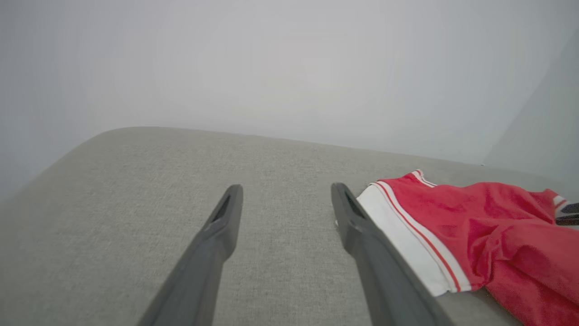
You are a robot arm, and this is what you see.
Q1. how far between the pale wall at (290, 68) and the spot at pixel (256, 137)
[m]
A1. About 0.194 meters.

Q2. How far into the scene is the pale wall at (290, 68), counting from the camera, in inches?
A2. That's 19.3 inches.

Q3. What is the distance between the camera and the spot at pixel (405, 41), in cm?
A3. Maybe 48.1 centimeters.

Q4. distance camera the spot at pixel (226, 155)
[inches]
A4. It's 13.3 inches away.

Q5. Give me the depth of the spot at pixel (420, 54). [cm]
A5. Its depth is about 49.9 centimeters.

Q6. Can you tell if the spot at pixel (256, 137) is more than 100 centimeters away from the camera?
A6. No

